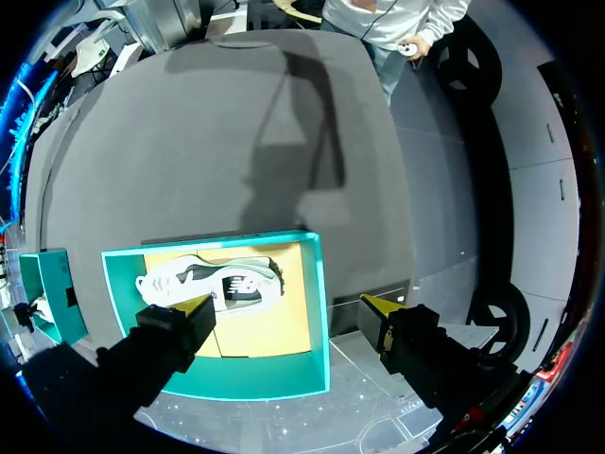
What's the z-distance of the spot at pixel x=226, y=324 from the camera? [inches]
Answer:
Estimated at 15.0 inches.
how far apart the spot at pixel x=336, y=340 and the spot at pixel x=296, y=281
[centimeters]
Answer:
It comes to 17.4 centimeters.
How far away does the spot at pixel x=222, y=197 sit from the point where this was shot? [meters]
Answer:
It's 0.384 meters away.
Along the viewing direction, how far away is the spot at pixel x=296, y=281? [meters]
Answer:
Estimated at 0.401 meters.
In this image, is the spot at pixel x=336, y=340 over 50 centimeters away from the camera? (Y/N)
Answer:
N
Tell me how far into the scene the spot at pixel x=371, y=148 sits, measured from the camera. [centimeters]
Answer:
Roughly 42.4 centimeters.
